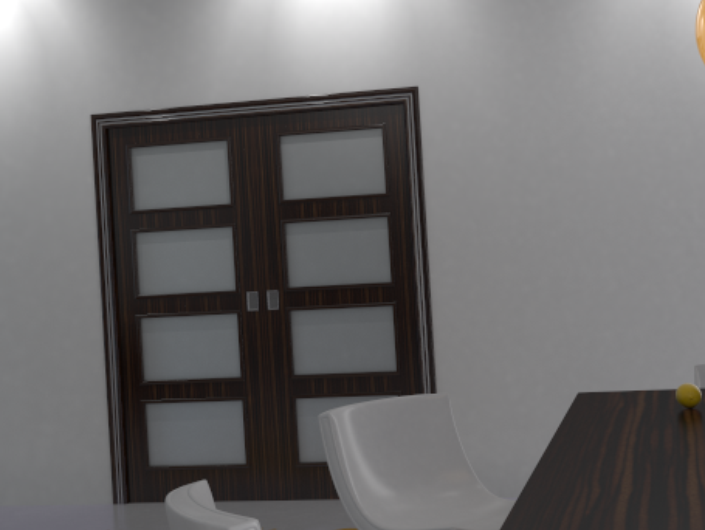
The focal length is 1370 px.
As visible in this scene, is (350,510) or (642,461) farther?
(350,510)

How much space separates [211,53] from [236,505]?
2.33m

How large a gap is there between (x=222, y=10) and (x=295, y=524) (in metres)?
2.64

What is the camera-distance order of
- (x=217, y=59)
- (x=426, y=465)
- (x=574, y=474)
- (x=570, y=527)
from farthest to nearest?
1. (x=217, y=59)
2. (x=426, y=465)
3. (x=574, y=474)
4. (x=570, y=527)

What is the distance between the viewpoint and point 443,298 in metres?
6.85

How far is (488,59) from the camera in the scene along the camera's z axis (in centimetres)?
677

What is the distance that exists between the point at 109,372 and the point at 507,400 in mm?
2100

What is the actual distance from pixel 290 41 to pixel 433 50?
742 mm

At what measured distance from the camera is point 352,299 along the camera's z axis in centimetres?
698

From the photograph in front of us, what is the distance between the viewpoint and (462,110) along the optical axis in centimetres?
681

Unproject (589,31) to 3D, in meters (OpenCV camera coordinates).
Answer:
(1.15, -1.13, 6.65)

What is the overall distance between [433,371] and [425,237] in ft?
2.18

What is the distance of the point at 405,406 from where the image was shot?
428 cm

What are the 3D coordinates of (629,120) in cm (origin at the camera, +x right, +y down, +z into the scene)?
(134, -70, 662)

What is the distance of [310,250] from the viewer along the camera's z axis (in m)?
7.04

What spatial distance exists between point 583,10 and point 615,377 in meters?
1.79

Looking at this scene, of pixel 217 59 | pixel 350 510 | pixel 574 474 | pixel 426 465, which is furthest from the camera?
pixel 217 59

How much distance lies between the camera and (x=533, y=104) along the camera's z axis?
672 cm

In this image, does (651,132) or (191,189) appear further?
(191,189)

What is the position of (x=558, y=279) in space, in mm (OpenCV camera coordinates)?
(1007, 71, 6722)

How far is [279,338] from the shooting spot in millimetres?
7074

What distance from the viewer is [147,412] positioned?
727cm

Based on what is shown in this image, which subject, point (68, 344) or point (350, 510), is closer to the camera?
point (350, 510)
